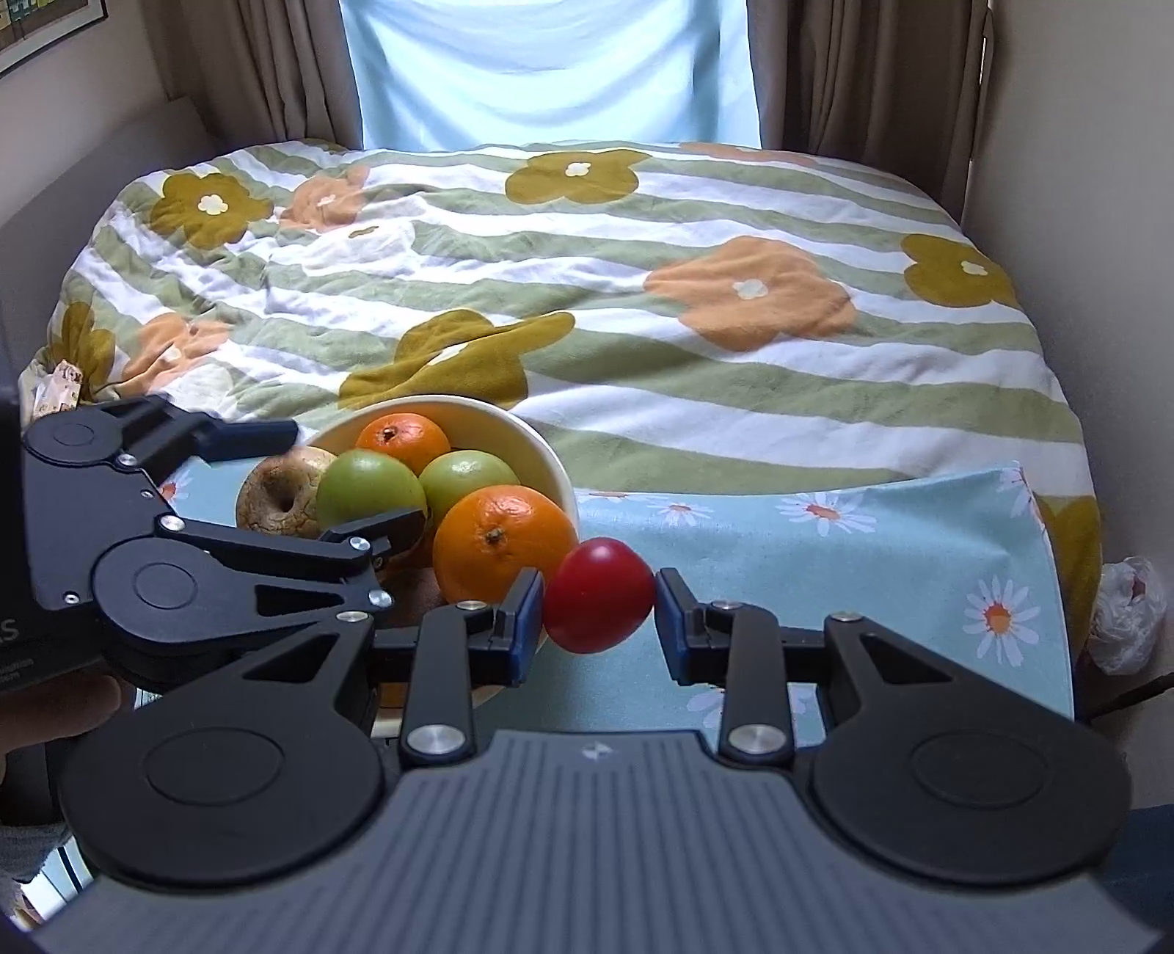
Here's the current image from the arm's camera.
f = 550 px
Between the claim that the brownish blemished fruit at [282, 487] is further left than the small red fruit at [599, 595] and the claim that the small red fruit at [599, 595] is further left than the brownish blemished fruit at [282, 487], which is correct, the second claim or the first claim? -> the first claim
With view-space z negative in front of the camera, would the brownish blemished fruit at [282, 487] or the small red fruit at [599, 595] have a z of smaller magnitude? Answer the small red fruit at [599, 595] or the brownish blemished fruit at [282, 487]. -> the small red fruit
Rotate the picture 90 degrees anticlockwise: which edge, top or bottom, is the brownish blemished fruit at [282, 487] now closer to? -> bottom
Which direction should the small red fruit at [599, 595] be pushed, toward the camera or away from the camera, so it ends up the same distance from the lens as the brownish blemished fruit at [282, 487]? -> away from the camera
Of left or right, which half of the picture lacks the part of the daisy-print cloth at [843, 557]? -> left
